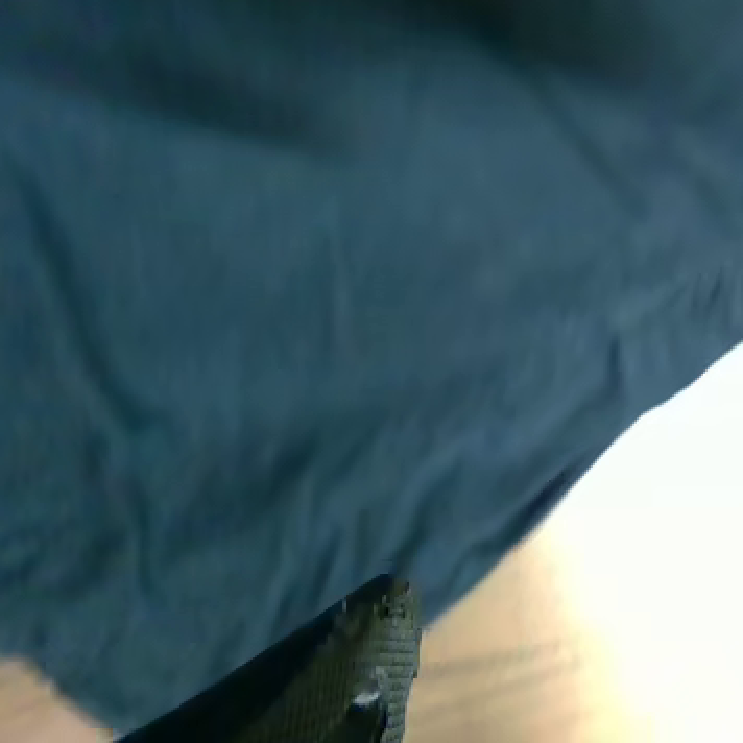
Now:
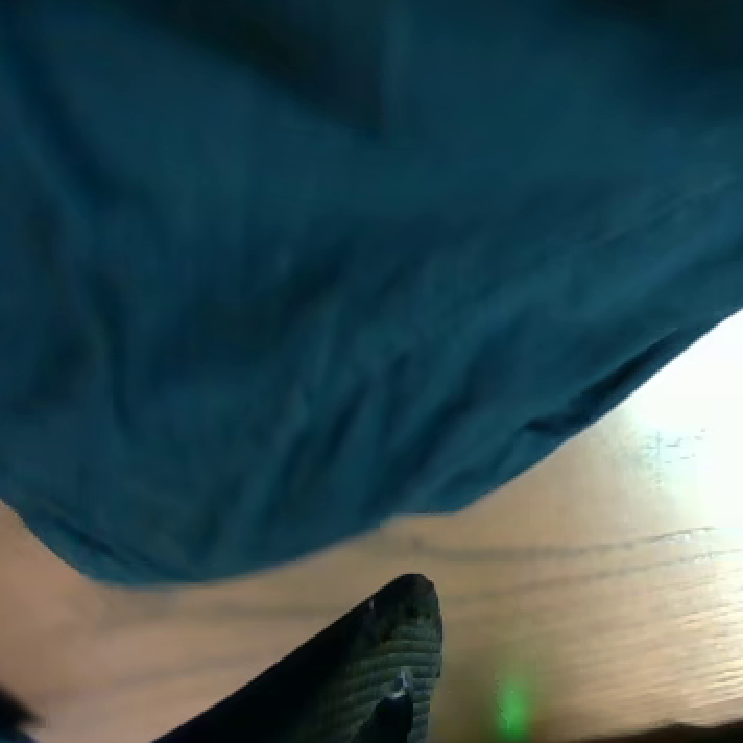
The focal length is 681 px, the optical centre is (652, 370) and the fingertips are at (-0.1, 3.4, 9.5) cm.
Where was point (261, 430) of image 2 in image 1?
[257, 584]
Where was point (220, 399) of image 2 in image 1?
[223, 563]
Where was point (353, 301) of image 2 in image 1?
[324, 473]
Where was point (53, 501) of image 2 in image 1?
[84, 671]
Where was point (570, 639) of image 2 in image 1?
[539, 736]
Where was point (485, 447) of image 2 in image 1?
[441, 567]
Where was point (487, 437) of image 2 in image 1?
[442, 559]
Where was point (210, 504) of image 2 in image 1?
[218, 652]
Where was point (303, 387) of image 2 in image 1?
[289, 546]
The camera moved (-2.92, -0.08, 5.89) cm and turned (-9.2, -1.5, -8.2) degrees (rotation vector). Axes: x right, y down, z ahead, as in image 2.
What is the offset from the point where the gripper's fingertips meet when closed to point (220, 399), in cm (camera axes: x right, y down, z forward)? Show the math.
In image 1: (223, 563)
Lens distortion: small, but there's too little parallax to triangulate reliably
Depth by eye ≈ 18.9 cm
Right of the camera = (x − centre x) × depth ÷ focal length = (220 − 652) × 18.9 ÷ 681 = -12.0 cm
Down from the camera = (y − centre y) × depth ÷ focal length = (399 − 370) × 18.9 ÷ 681 = 0.8 cm
From the fingertips = (right, down, depth) − fingertips = (-12.0, 0.8, 18.9) − (-0.1, 3.4, 9.5) = (-11.9, -2.6, 9.4) cm
Is that point where the fingertips would close? no
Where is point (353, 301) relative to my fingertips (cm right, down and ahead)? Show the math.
In image 1: (324, 473)
Lens distortion: small, but there's too little parallax to triangulate reliably
Depth by eye ≈ 17.3 cm
Right of the camera = (x − centre x) × depth ÷ focal length = (353 − 652) × 17.3 ÷ 681 = -7.6 cm
Down from the camera = (y − centre y) × depth ÷ focal length = (301 − 370) × 17.3 ÷ 681 = -1.8 cm
From the fingertips = (right, down, depth) − fingertips = (-7.6, -1.8, 17.3) − (-0.1, 3.4, 9.5) = (-7.5, -5.2, 7.8) cm
Is that point where the fingertips would close? no
